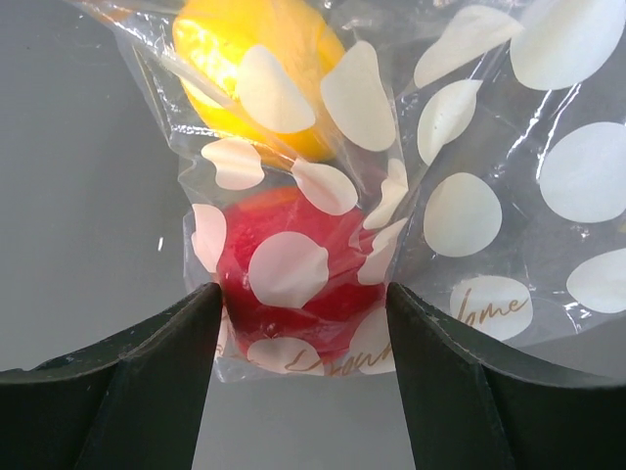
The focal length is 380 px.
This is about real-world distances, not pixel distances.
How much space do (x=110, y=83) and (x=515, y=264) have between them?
24.5 centimetres

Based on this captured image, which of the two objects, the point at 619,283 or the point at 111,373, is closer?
the point at 111,373

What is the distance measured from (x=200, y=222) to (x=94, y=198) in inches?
4.77

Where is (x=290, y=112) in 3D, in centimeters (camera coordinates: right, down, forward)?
(-0.8, -4.5, 13.7)

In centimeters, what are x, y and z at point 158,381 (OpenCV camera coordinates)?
(-3.5, 3.2, 8.5)

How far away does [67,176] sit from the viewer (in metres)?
0.227

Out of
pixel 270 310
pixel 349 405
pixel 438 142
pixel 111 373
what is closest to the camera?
pixel 111 373

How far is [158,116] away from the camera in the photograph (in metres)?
0.213

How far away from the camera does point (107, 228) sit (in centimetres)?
22.4

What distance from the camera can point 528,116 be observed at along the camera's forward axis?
0.618ft

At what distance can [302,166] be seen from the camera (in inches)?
5.42

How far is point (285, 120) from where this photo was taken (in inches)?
5.41

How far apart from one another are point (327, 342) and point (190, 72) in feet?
0.368

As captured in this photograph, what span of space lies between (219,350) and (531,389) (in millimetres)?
120

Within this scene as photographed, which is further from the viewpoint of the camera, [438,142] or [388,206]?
[438,142]

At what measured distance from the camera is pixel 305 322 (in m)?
0.140

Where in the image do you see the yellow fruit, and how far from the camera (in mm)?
(245, 49), 136 mm

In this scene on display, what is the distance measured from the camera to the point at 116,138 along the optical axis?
0.221 metres
